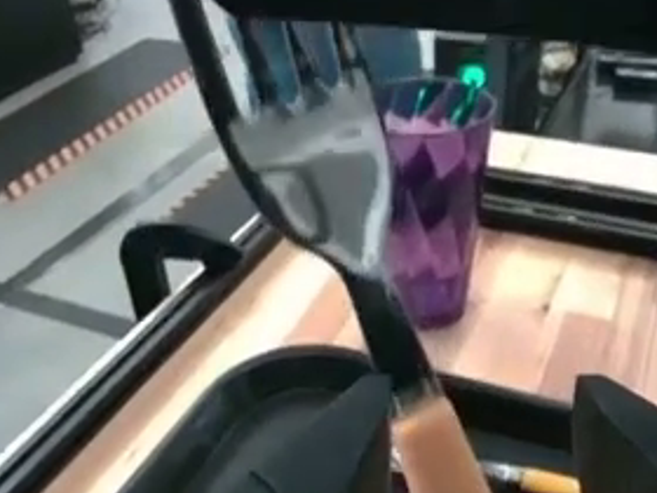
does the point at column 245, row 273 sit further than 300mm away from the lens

yes

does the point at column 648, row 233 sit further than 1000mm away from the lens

no

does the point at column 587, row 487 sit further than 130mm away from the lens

no

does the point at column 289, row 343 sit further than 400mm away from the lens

yes

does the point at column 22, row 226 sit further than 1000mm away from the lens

yes

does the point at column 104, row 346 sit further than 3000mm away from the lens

no

